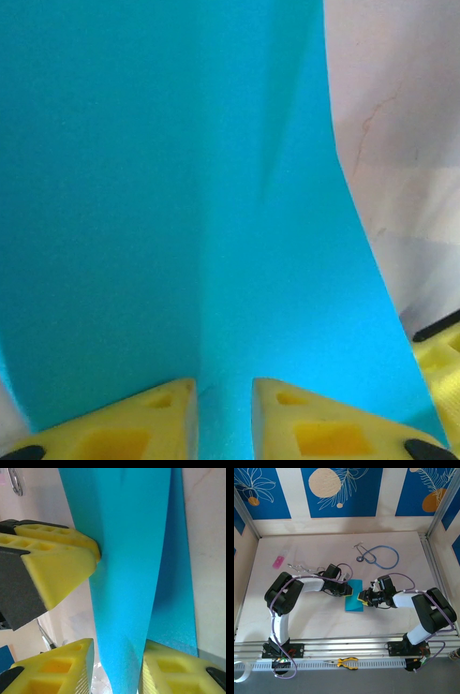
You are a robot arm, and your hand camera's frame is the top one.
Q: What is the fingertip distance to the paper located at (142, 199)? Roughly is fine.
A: 5 centimeters
